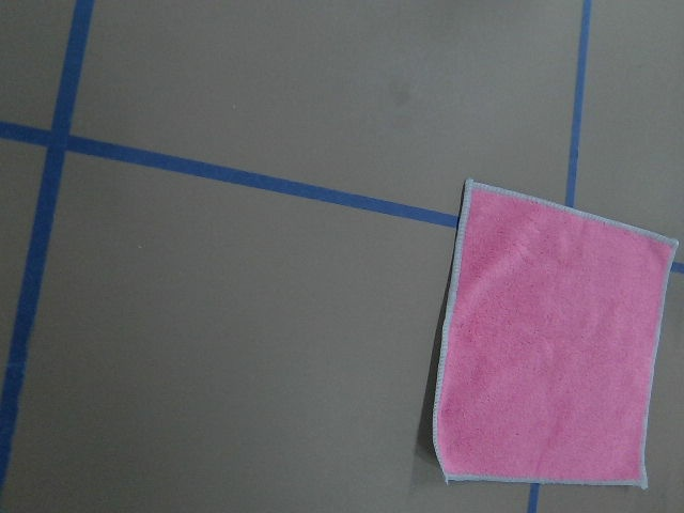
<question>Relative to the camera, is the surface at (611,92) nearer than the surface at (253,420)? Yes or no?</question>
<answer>No.</answer>
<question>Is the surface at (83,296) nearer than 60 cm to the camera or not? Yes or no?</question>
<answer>Yes.</answer>
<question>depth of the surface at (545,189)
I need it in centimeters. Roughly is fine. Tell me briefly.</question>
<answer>Somewhere near 44 cm.</answer>
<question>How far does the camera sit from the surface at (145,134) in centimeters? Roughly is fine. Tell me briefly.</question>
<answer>32 cm.</answer>
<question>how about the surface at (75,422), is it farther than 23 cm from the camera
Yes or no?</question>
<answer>Yes.</answer>
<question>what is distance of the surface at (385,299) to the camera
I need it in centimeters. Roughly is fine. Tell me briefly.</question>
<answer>38 cm or so.</answer>
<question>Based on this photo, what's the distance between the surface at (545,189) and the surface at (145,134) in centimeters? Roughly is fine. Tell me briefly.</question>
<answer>I get 33 cm.</answer>
